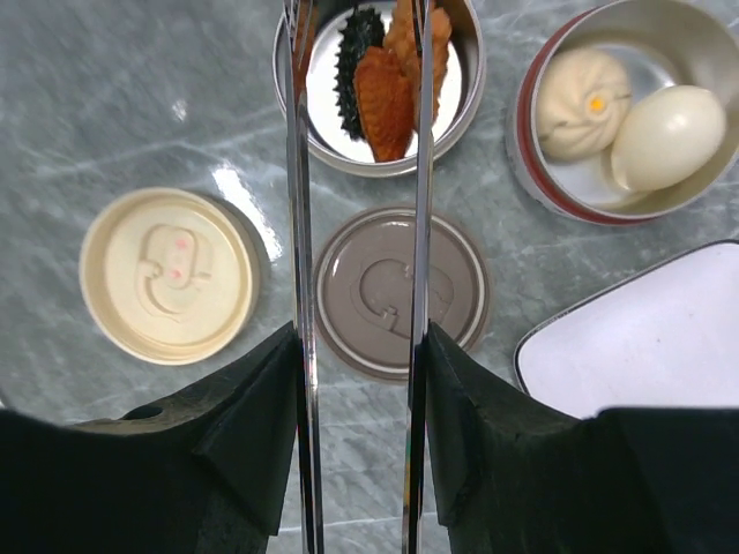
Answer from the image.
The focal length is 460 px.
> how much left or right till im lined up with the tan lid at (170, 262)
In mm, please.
137 millimetres to the left.
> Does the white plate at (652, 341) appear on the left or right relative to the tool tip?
Right.
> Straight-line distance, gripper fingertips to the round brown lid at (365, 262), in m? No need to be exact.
0.15 metres.
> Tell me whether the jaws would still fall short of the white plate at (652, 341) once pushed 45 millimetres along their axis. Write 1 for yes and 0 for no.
1
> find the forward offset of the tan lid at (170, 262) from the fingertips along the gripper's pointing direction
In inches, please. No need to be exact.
5 inches.
